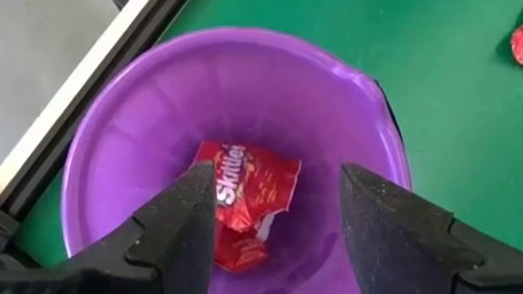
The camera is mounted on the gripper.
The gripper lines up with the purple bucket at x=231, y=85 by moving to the left.
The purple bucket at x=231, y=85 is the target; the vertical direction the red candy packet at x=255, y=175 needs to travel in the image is up.
